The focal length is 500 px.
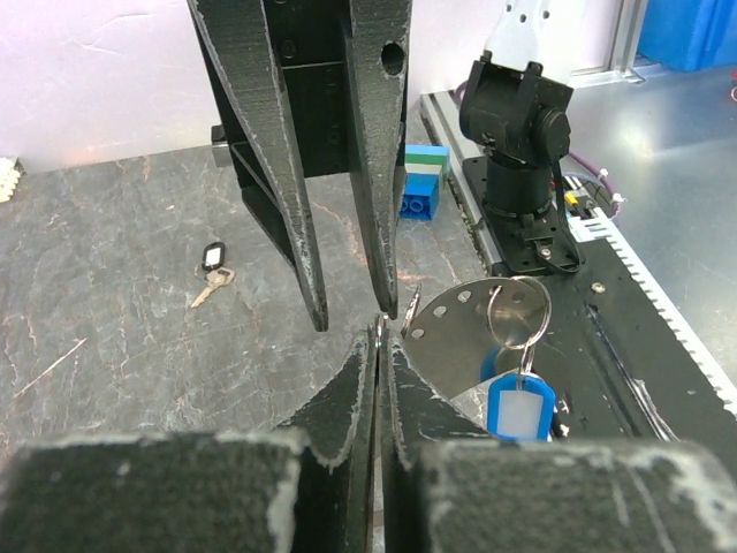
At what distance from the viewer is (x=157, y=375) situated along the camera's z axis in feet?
1.360

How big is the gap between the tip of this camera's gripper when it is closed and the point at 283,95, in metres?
0.079

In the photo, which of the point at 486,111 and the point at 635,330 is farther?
the point at 486,111

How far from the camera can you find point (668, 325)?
38.0cm

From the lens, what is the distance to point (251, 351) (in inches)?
16.50

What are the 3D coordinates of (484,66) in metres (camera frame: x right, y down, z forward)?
(0.096, -0.173, 0.407)

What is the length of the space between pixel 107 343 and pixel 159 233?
15.9 centimetres

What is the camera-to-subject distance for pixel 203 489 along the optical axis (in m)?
0.032

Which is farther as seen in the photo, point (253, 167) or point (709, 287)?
point (709, 287)

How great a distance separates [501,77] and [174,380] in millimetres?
362

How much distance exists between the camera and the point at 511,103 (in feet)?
1.305

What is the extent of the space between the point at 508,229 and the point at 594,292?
0.329 feet

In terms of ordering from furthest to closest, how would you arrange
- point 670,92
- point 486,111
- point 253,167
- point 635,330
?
point 670,92, point 486,111, point 635,330, point 253,167

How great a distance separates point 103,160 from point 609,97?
2.405ft

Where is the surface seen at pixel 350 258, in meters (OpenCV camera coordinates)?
(-0.017, -0.017, 0.489)

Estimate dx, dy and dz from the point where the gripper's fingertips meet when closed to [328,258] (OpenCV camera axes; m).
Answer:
(-0.042, -0.037, 0.344)

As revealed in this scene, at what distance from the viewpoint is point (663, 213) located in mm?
477

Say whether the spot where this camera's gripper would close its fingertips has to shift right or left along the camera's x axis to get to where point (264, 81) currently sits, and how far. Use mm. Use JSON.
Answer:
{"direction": "left", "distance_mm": 34}

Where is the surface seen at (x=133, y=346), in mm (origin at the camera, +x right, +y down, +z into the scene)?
(-206, 61, 441)

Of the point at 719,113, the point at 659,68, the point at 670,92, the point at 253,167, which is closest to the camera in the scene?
the point at 253,167

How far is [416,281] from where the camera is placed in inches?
17.92

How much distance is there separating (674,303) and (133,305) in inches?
18.91

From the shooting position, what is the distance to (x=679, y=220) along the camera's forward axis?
0.466 meters

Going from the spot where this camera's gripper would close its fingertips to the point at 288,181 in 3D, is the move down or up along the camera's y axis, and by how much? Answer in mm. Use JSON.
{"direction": "up", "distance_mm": 47}

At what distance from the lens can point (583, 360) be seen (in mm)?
370

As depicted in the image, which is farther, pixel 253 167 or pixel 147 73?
pixel 147 73

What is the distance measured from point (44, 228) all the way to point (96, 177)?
0.361ft
